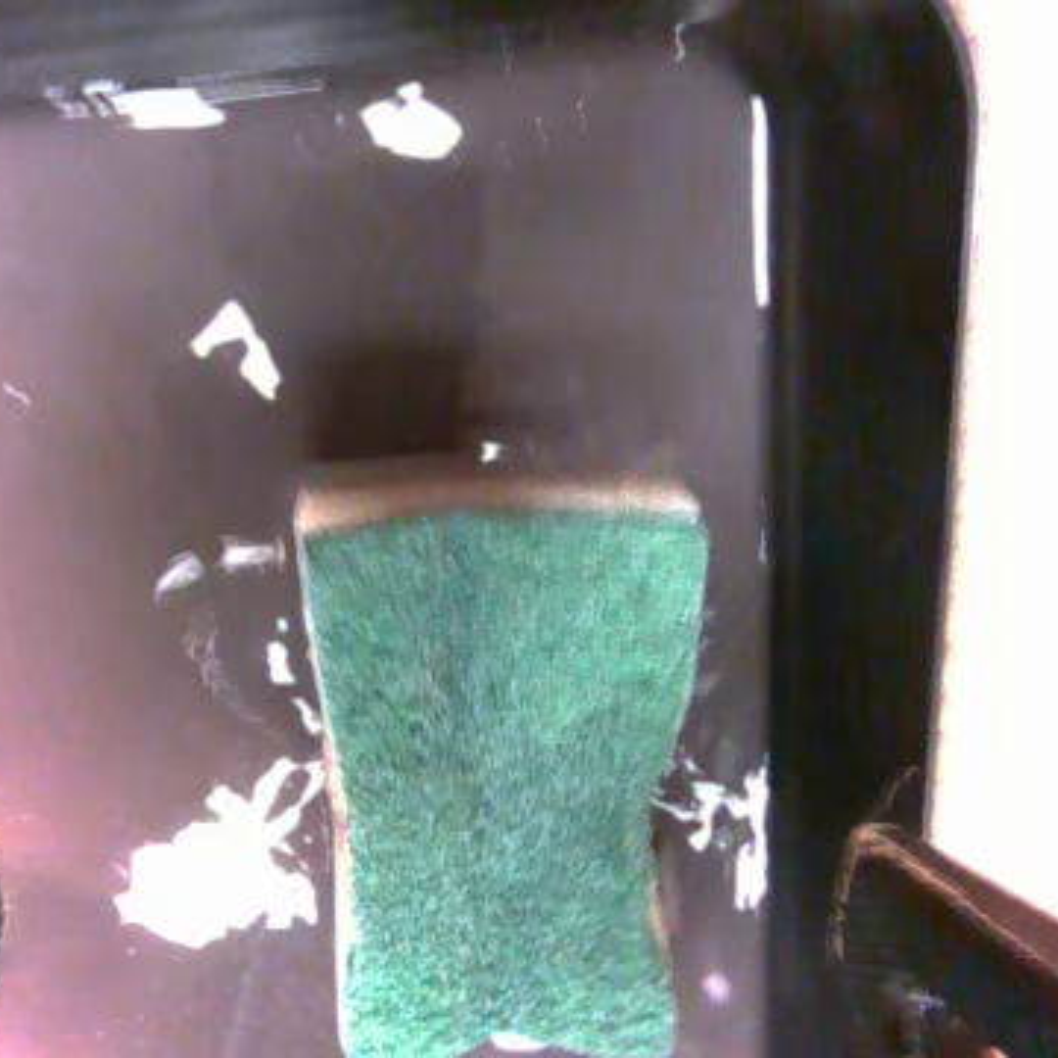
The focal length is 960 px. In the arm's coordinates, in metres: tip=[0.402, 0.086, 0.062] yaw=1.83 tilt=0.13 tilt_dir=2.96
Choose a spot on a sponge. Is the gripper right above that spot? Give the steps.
Sponge: at (501, 589)
Where the gripper would land: (404, 714)
Offset right in the image ≈ 0.013 m
Offset up in the image ≈ 0.017 m
Image right, in the arm's axes = (cos(yaw), sin(yaw)) = (cos(1.83), sin(1.83)) = (-0.256, 0.967)
Image up, in the arm's axes = (-sin(yaw), cos(yaw)) = (-0.967, -0.256)
Move = offset right · image right + offset up · image up = 0.013 · (-0.256, 0.967) + 0.017 · (-0.967, -0.256) = (-0.020, 0.008) m
New position = tip + move = (0.402, 0.086) + (-0.020, 0.008) = (0.382, 0.094) m
Length of the move = √((-0.020)² + 0.008²) = 0.022 m
Lined up (within 0.02 m)? 0.022 ≥ 0.02, so no
